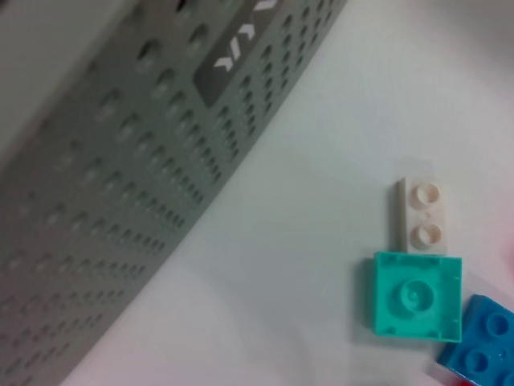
**Question:** Estimate depth: the white block at [422, 195]. Tell me briefly.
**Answer:** About 19.6 cm from the camera.

**Question:** Quick question, how long is the white block at [422, 195]? Tell me briefly.
**Answer:** Best guess, 3.0 cm.

**Question:** 8 cm: is the teal block at [418, 287] wider than that? Answer yes or no.
**Answer:** No.

**Question:** From where this photo was taken, how far away is the teal block at [418, 287]? Tell me briefly.
**Answer:** Depth: 19.2 cm.

**Question:** How far does the camera sit from the blue block at [483, 358]? Tell me briefly.
**Answer:** 18.5 cm, roughly.

